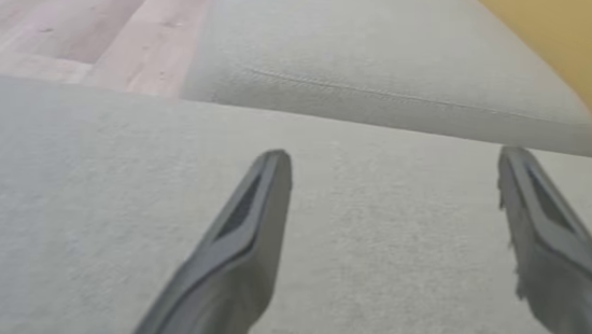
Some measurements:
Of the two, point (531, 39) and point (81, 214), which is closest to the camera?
point (81, 214)
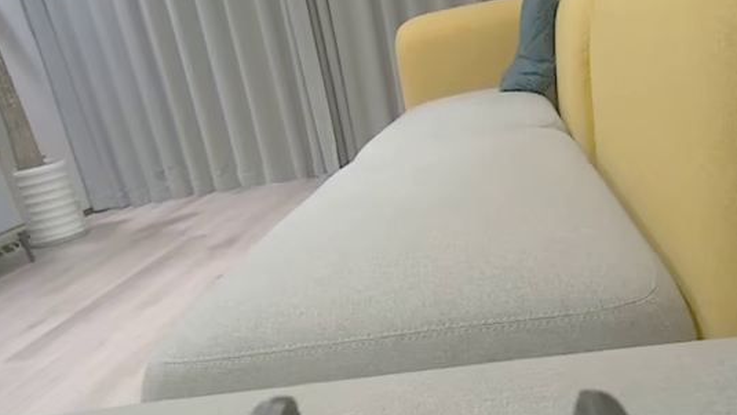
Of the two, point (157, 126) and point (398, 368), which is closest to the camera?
point (398, 368)
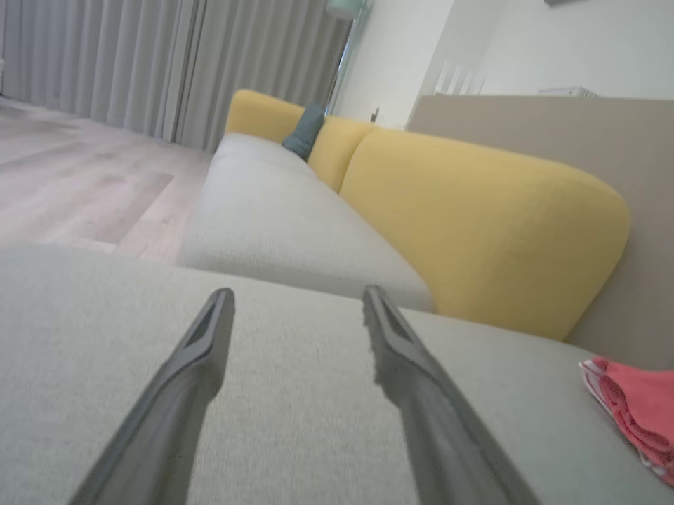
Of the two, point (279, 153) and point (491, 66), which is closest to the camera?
point (491, 66)
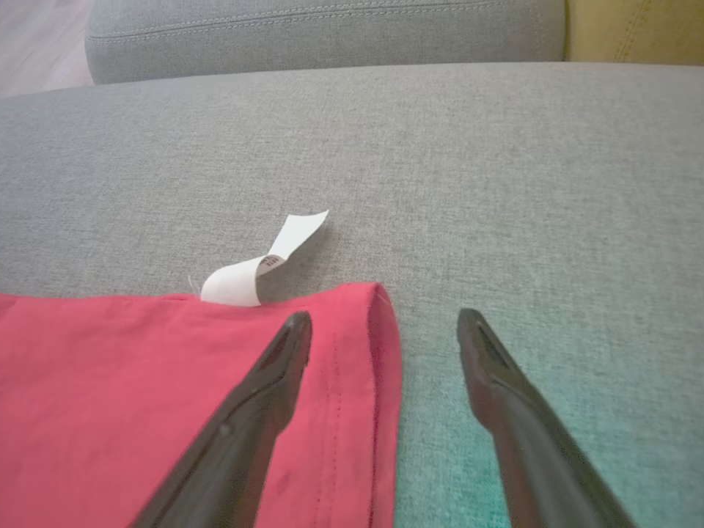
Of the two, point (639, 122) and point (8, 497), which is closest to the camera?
point (8, 497)
